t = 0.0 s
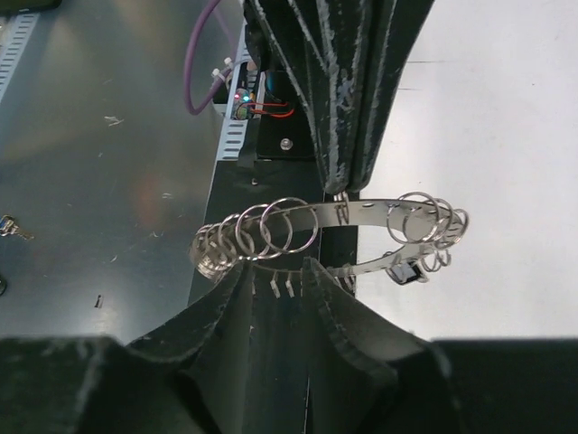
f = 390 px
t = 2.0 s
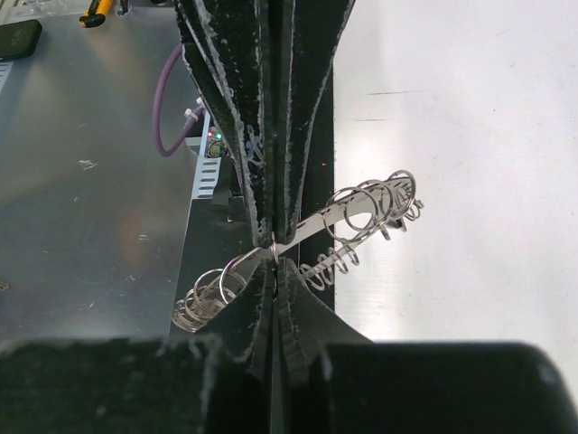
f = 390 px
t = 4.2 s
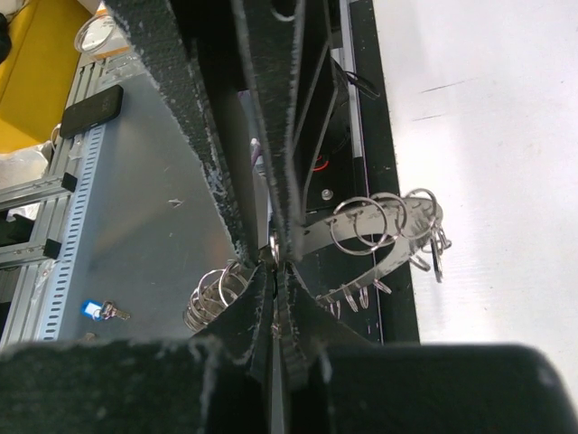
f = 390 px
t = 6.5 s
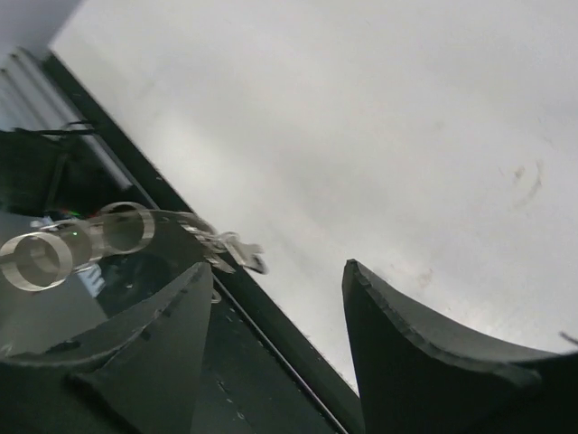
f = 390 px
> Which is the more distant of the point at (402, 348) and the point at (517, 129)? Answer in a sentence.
That's the point at (517, 129).
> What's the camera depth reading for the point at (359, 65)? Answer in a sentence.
Its depth is about 39.5cm.
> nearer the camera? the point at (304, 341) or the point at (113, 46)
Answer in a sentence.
The closer one is the point at (304, 341).
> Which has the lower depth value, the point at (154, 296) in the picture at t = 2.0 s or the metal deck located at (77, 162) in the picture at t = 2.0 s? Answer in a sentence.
The point at (154, 296) in the picture at t = 2.0 s is closer to the camera.
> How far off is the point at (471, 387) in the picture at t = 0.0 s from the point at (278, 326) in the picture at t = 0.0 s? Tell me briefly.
About 35.5cm.
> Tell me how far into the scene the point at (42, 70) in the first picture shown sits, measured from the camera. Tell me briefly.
Roughly 54.4cm.
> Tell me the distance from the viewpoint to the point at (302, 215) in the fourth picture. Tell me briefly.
Depth: 38.8cm.
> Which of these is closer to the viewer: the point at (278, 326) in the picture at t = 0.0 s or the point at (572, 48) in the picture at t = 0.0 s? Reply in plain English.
Looks like the point at (278, 326) in the picture at t = 0.0 s.
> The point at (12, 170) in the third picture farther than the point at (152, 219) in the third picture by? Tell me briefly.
Around 154.7cm deeper.
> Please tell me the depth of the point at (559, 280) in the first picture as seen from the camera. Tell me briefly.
35.8cm from the camera.
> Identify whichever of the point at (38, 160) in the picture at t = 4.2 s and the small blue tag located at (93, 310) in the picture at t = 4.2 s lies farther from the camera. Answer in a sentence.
I think the point at (38, 160) in the picture at t = 4.2 s.
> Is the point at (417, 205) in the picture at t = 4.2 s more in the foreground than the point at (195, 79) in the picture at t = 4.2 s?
no
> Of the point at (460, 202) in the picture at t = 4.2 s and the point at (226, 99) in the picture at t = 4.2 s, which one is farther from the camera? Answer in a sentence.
It's the point at (460, 202) in the picture at t = 4.2 s.
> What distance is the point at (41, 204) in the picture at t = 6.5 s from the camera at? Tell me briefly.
Roughly 39.4cm.
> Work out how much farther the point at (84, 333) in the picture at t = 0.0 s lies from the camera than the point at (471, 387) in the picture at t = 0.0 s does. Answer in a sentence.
That's about 36.2cm.
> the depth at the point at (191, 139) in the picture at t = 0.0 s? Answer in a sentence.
It's 46.8cm away.
